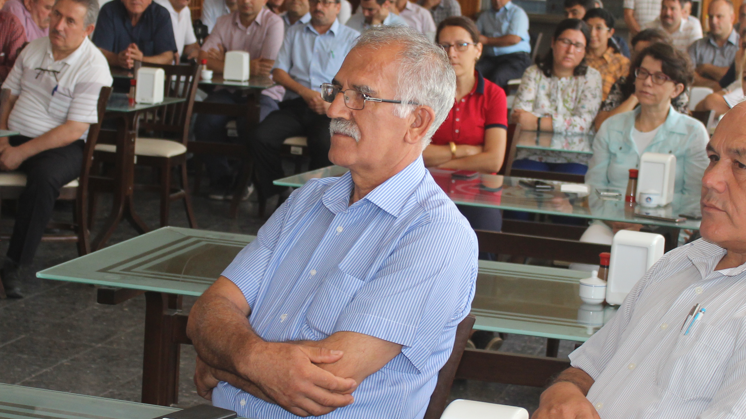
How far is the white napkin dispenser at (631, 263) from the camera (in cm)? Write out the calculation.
Edge pixels: (628, 230), (618, 305)
Real span: about 18.4 cm
Apparent span = sqrt((628 - 618)^2 + (305 - 230)^2) = 76 px
Focal length: about 1170 px
Depth = focal length * real span / apparent span = 1170 * 18.4 / 76 = 283.3 cm
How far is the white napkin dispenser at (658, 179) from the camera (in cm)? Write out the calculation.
Edge pixels: (656, 152), (656, 207)
Real span: about 19.5 cm
Apparent span = 207 - 152 = 55 px
Depth = focal length * real span / apparent span = 1170 * 19.5 / 55 = 414.8 cm
